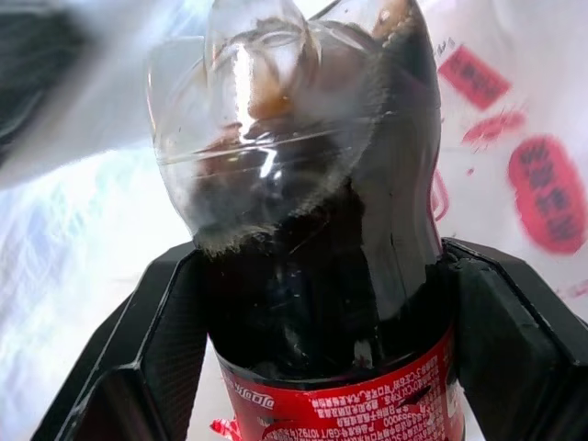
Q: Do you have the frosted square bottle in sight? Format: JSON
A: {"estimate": false}
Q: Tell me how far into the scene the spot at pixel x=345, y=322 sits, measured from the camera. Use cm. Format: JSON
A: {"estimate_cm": 6.7}
